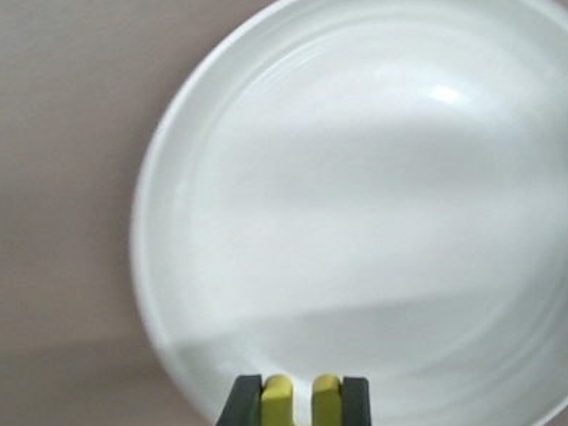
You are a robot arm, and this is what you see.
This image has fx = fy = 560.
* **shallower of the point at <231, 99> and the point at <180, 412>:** point at <231, 99>
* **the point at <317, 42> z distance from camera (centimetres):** 19.9
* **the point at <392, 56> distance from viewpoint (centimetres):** 20.4
